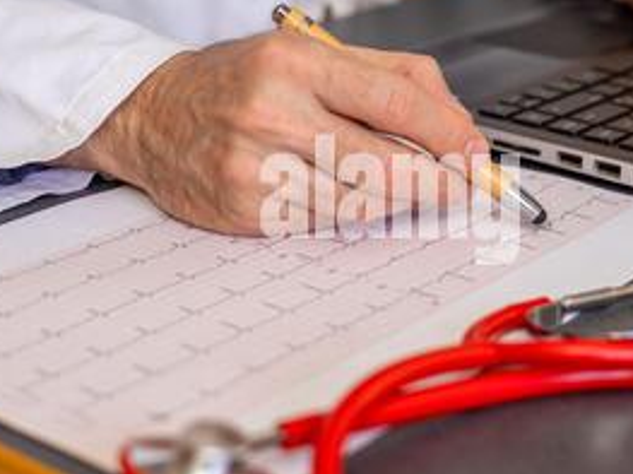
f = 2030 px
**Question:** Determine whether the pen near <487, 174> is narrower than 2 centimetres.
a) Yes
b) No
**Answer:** a

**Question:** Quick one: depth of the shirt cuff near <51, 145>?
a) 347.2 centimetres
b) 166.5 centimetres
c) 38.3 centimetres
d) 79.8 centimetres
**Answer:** d

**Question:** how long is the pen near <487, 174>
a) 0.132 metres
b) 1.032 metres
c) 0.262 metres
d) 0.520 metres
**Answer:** a

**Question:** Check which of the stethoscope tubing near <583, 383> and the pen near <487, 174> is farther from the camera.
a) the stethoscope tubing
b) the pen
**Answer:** b

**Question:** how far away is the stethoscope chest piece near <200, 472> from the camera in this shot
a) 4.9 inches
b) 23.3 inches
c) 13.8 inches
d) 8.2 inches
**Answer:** b

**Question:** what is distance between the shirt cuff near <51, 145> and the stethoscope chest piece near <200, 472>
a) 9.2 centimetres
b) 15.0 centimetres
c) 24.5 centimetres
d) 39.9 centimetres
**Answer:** c

